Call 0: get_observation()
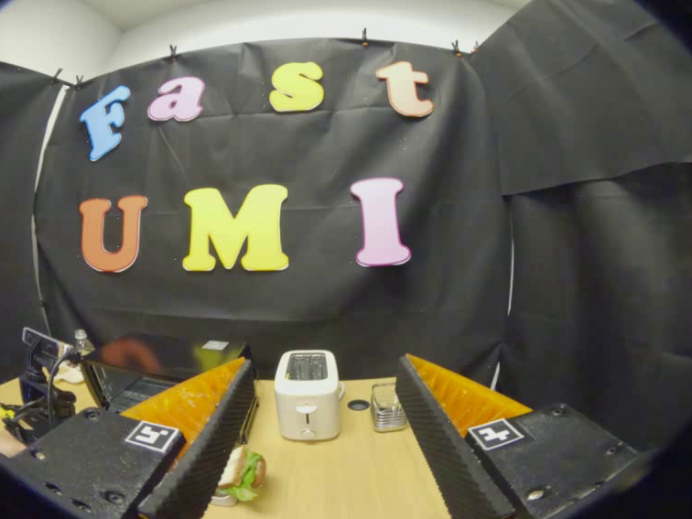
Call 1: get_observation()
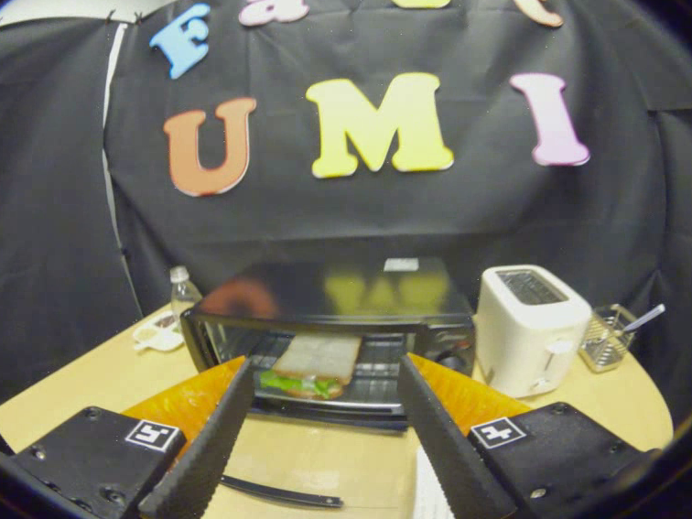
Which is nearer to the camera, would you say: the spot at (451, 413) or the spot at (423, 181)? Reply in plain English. The closer one is the spot at (451, 413).
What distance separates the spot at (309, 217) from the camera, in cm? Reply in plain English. I'd say 72.0cm.
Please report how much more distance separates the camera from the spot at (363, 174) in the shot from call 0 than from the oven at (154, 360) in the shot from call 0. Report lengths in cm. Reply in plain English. 40.5cm, approximately.
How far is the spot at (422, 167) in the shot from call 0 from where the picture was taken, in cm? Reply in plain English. The camera is 87.9cm from the spot at (422, 167) in the shot from call 0.
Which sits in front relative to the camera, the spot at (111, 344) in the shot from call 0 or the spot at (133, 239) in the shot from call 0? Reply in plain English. The spot at (111, 344) in the shot from call 0 is nearer.
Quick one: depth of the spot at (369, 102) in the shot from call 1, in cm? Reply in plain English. Close to 63.8cm.
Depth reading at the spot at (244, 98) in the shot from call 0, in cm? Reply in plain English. 84.9cm from the camera.
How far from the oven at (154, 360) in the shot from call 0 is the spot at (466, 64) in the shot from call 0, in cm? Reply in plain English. About 153.6cm.
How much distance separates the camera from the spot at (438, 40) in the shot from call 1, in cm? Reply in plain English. Maybe 54.9cm.
